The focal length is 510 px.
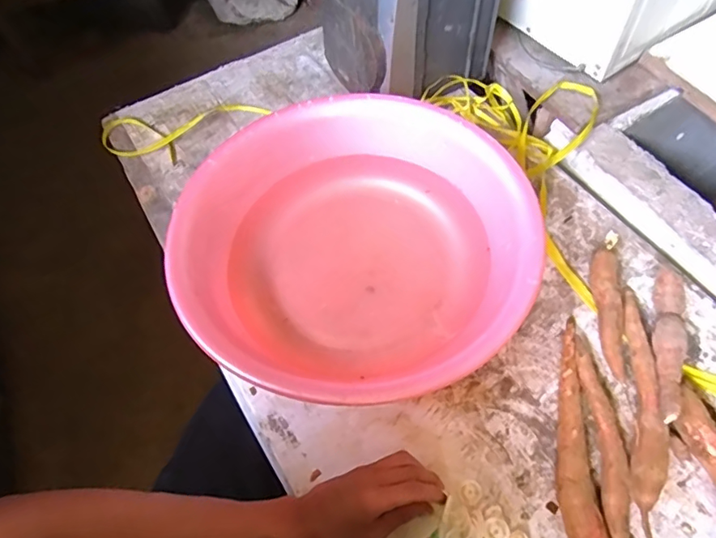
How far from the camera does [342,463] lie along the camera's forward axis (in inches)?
21.71

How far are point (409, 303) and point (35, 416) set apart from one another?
1016 mm

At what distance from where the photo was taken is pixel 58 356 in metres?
1.246

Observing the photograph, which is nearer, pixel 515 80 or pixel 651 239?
pixel 651 239

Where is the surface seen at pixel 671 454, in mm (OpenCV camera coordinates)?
(331, 197, 537)

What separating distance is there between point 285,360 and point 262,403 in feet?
0.185

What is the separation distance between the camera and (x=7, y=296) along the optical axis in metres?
1.528

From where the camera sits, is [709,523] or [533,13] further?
[533,13]

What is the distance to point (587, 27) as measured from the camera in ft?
2.466

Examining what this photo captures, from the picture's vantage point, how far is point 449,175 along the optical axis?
26.97 inches

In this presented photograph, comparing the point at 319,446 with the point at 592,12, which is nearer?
the point at 319,446

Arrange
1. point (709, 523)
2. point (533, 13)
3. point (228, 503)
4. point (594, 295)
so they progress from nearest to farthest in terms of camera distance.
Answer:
point (228, 503) < point (709, 523) < point (594, 295) < point (533, 13)

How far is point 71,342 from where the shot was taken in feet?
4.134

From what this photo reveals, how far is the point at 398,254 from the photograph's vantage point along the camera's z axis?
26.33 inches

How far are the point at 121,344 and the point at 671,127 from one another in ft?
4.261

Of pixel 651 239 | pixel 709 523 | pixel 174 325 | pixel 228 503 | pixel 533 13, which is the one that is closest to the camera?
pixel 228 503

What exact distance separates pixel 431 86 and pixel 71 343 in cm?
106.0

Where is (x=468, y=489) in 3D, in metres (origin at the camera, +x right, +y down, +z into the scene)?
(0.115, 0.230, 0.529)

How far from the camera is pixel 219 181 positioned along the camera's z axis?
0.654 m

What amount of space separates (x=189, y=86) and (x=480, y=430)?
76.5cm

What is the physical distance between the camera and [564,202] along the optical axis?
71.8cm

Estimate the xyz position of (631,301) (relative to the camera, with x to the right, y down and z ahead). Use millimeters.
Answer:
(334, 40, 620)

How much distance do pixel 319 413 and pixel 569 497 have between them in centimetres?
27.3
